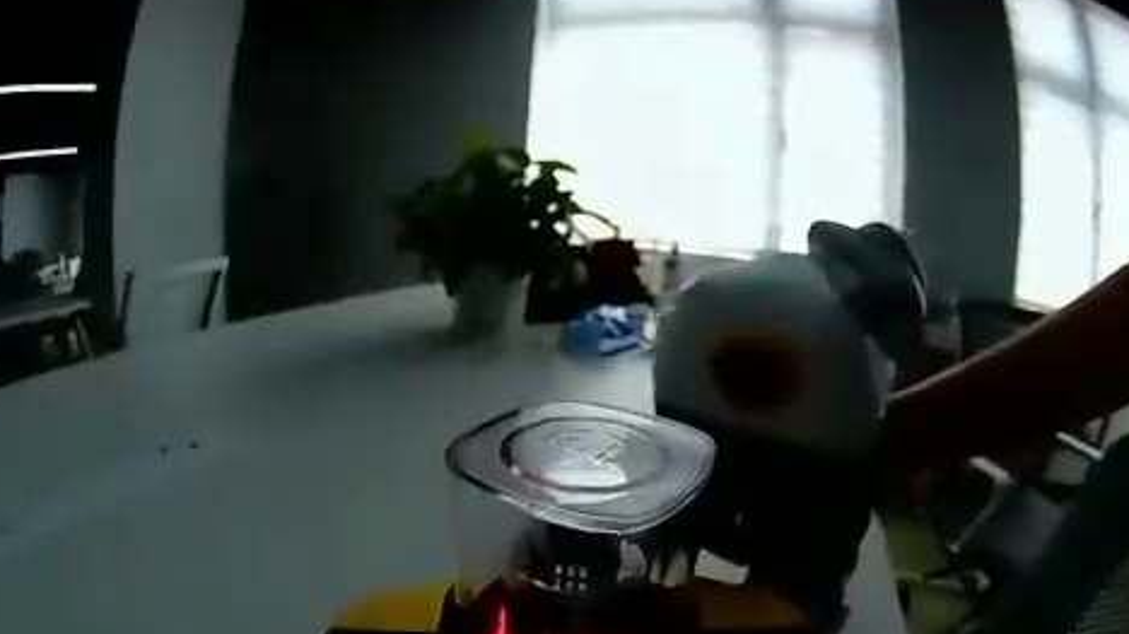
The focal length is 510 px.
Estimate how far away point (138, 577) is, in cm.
22.4
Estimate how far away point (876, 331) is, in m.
0.126
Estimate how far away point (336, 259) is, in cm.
257.5
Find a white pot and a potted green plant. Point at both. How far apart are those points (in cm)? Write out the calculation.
White pot: pixel (488, 302), depth ~ 87.2 cm
Potted green plant: pixel (488, 225), depth ~ 85.6 cm
Gap in the image plane ~ 13.4 cm
Depth gap = 87.2 - 85.6 = 1.6 cm
Total distance = sqrt(gap in the image plane**2 + depth gap**2) = sqrt(13.4**2 + 1.6**2) = 13.5 cm
